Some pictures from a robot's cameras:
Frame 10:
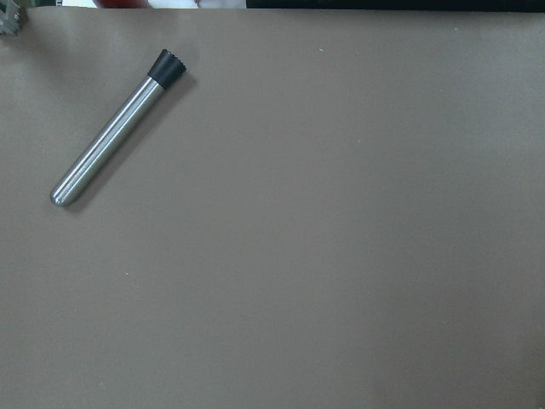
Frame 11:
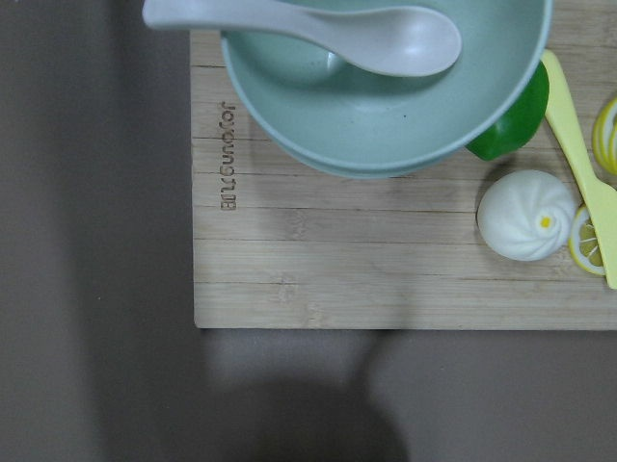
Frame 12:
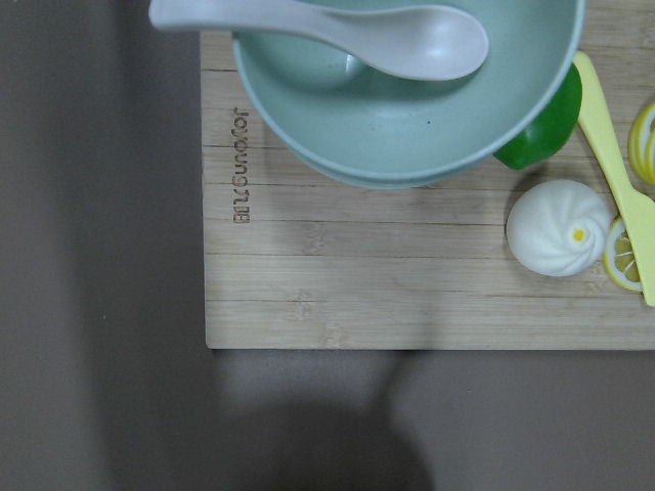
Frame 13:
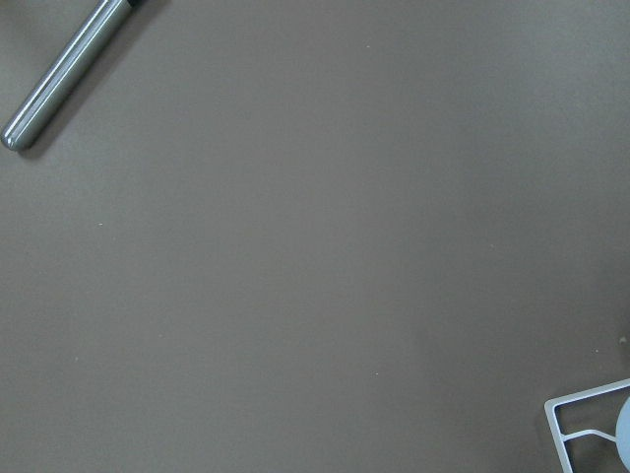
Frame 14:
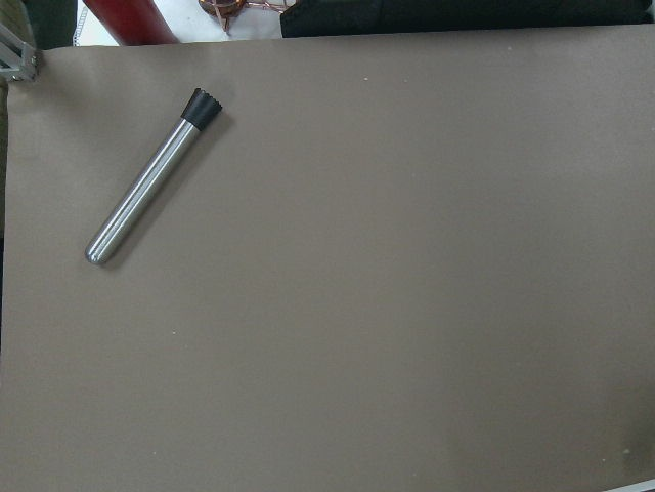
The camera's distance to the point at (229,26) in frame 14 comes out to 638 millimetres.
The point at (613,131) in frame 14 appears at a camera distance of 500 millimetres.
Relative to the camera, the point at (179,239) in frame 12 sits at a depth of 310 millimetres.
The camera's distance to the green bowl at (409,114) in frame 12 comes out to 236 millimetres.
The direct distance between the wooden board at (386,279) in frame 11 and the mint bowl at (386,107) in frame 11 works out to 126 millimetres.
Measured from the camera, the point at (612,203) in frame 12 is 306 millimetres away.
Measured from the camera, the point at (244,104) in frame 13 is 424 millimetres away.
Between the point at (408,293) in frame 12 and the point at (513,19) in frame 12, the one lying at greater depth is the point at (408,293) in frame 12.
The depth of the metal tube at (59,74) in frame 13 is 416 millimetres.
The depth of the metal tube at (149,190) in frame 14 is 488 millimetres.
